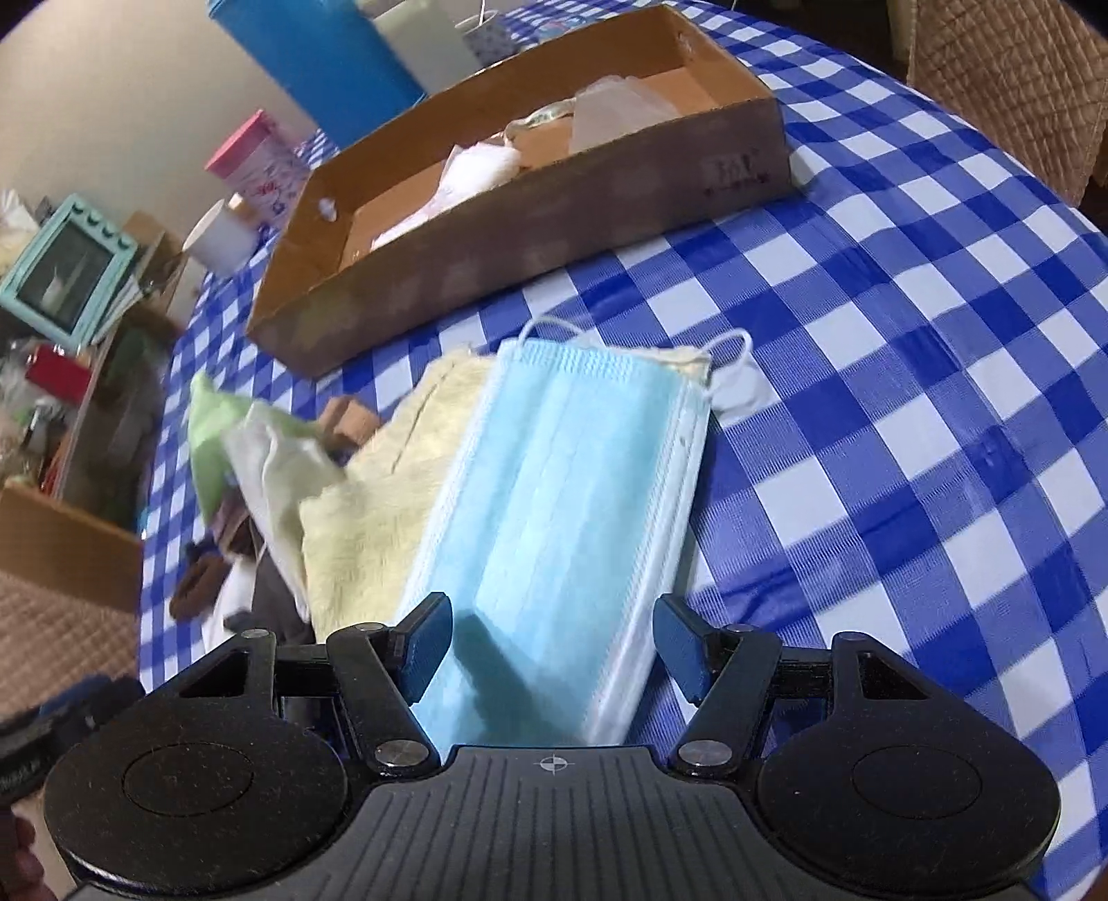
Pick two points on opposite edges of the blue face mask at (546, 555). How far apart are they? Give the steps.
Real size ≈ 8.9 cm
Edge pixels: (428, 523), (668, 589)
Size in the image = √((668 - 428)² + (589 - 523)²) = 249 px
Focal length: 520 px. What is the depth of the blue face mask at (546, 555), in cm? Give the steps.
Distance from the camera = focal length × real size / size in the image = 520 × 8.9 / 249 = 18.6 cm
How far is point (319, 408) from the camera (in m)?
0.32
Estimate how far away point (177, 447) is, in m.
0.43
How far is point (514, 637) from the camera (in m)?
0.16
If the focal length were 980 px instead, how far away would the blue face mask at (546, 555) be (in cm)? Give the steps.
Distance from the camera = focal length × real size / size in the image = 980 × 8.9 / 249 = 35.0 cm
